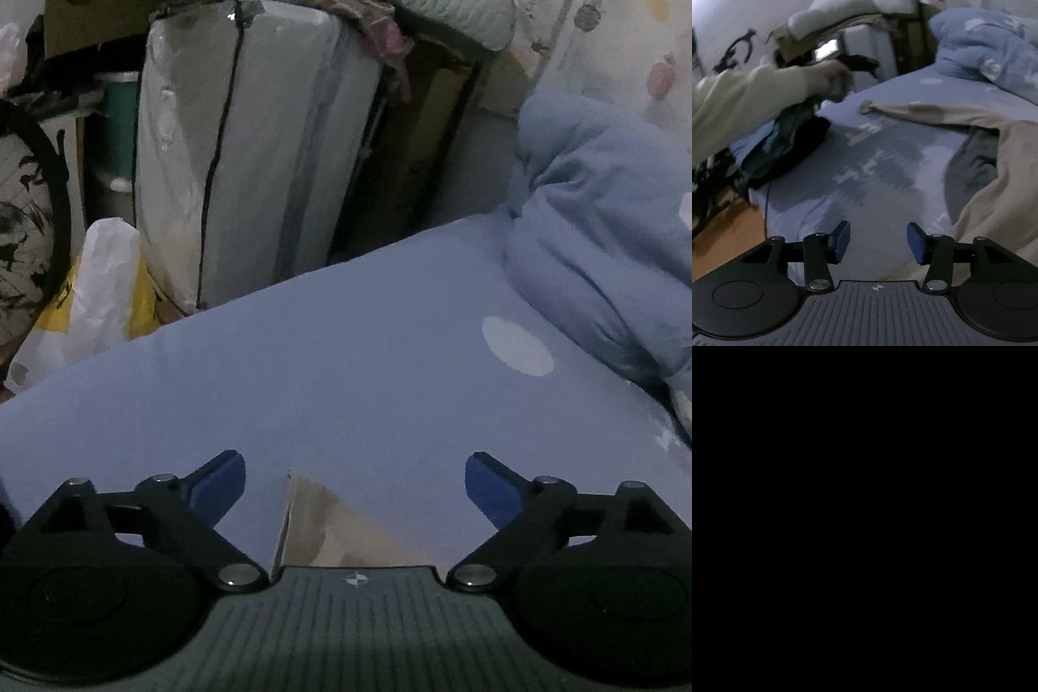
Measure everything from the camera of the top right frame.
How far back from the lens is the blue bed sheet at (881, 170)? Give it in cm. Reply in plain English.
I'd estimate 35.2 centimetres.
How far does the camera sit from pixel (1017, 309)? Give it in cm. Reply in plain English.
Pixel (1017, 309) sits about 3.3 centimetres away.
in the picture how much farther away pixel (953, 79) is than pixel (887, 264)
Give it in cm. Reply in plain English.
39.0 centimetres more distance.
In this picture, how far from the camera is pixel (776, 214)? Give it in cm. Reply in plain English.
Depth: 33.8 centimetres.
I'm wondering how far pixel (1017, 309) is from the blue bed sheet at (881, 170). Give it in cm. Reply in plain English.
Looks like 32.2 centimetres.
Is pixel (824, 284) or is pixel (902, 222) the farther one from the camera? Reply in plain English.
Pixel (902, 222) is further away.
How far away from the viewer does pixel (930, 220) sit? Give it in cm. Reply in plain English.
Close to 25.5 centimetres.
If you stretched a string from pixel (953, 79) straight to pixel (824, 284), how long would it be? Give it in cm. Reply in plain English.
I'd say 75.2 centimetres.
